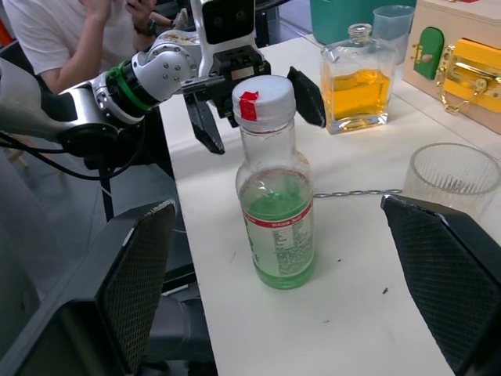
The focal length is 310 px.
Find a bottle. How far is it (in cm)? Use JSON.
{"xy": [274, 184], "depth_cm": 22.5}
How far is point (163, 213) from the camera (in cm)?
9.2
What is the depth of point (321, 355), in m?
0.253
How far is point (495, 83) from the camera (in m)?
0.382
